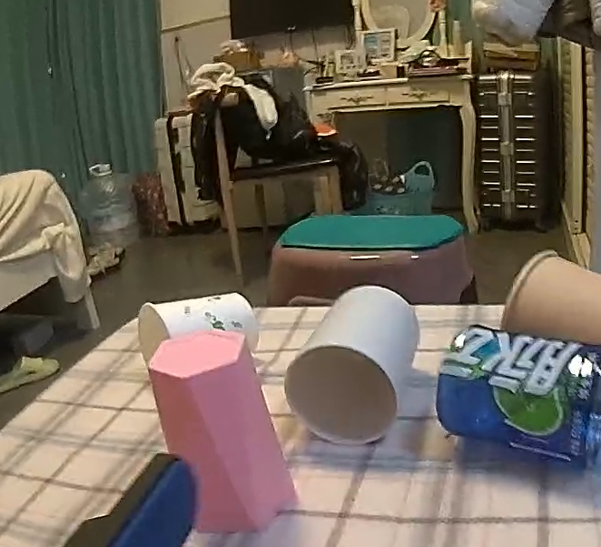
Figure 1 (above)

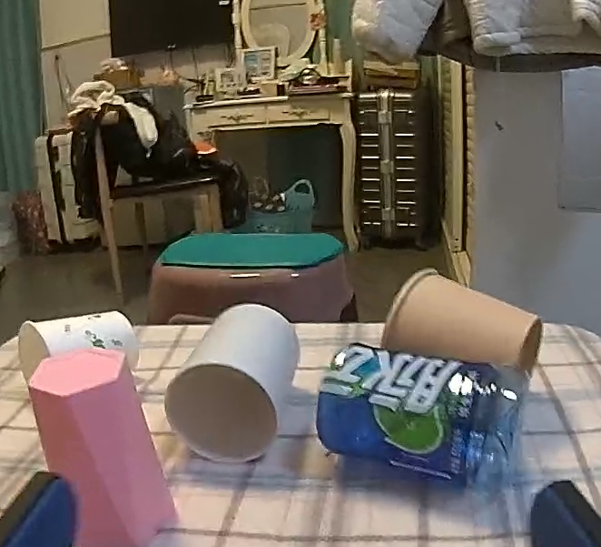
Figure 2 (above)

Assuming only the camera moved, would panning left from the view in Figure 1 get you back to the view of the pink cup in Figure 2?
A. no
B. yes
A. no

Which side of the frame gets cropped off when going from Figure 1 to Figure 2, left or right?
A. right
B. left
B. left

